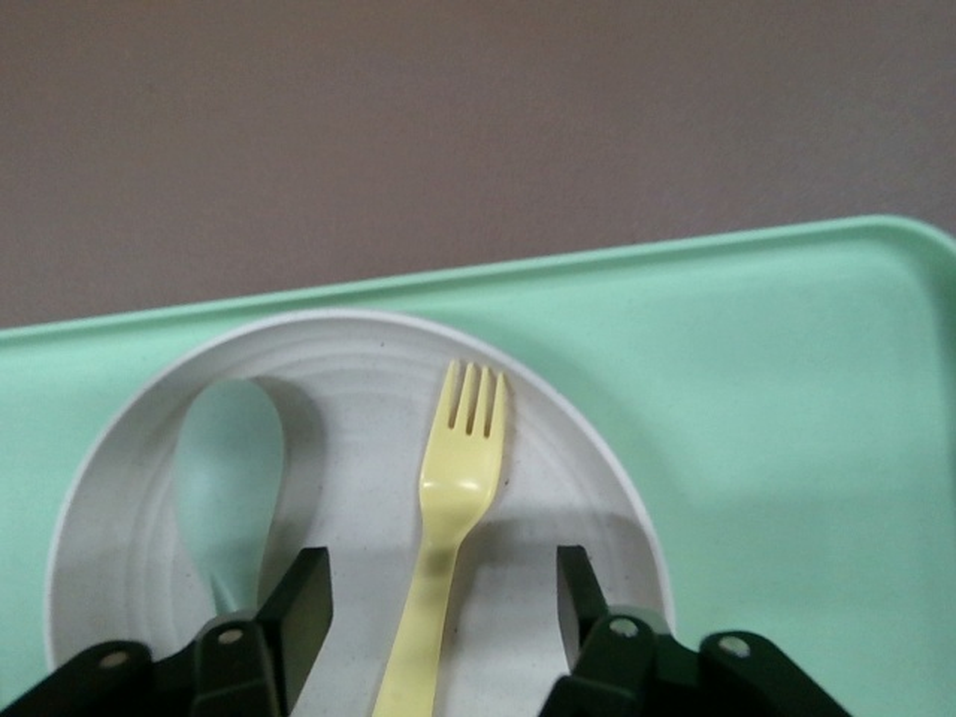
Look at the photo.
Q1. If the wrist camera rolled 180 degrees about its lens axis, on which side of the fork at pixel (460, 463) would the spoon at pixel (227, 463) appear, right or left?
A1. right

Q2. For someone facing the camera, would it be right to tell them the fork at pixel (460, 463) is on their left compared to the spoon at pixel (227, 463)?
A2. yes

